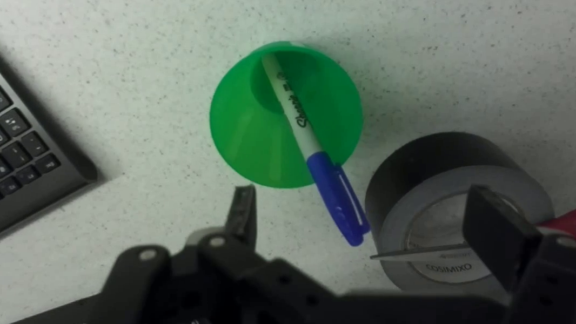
What's the depth of the spot at (322, 109) in this frame, in centimetres? Round it.
23cm
Is the spot at (110, 33) less than 20cm away from where the picture was taken?
no
How far are the spot at (110, 31) and the spot at (387, 272) from each other, in centimetres? Round it.
25cm
